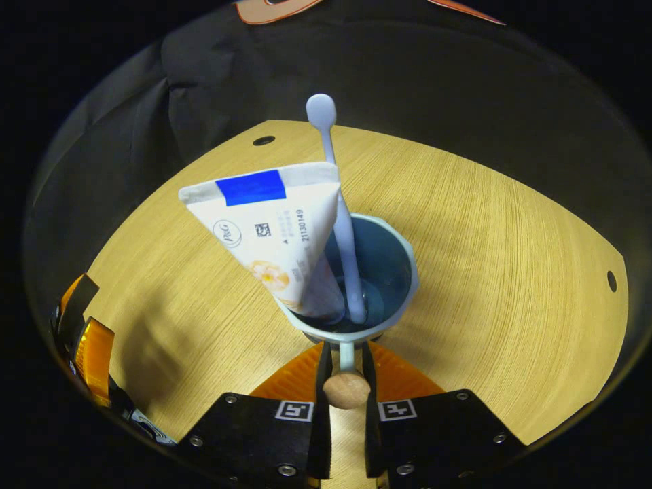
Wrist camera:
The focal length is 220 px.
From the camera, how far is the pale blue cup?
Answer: approximately 118 millimetres
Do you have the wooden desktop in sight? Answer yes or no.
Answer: yes
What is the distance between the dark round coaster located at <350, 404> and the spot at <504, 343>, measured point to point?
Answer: I can't tell, because I don't see any dark round coaster.
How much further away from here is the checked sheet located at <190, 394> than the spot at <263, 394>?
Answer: I can't spot any checked sheet.
